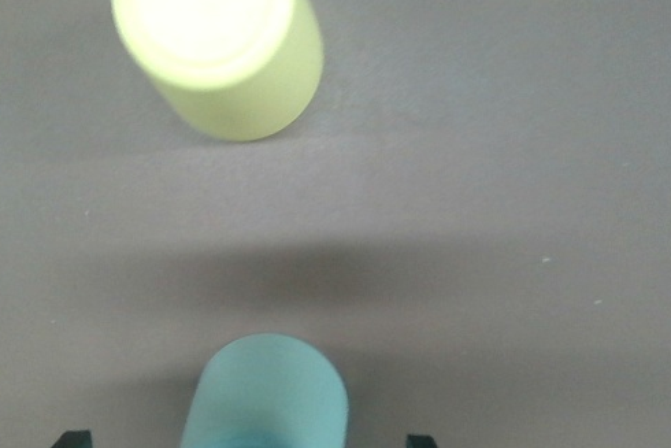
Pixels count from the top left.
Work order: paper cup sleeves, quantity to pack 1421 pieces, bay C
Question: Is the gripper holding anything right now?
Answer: It doesn't look like it, as its two dark tips are apart with neither touching an object.

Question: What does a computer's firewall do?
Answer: Blocks unwanted network traffic

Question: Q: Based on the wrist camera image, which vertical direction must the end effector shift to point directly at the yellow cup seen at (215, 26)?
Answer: up

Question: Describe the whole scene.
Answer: Two rounded, cup-like objects, one pale yellow-green and one light blue, are on a plain grey surface seen from above. The yellow-green one has a very bright, washed-out top, and soft shadows fall across the surface. Two small dark tips show at the bottom edge of the view.

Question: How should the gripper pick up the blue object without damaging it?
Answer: Close the jaws gently around its sides, in case it's thin and could be squashed.

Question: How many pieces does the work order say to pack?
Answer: 1421 pieces

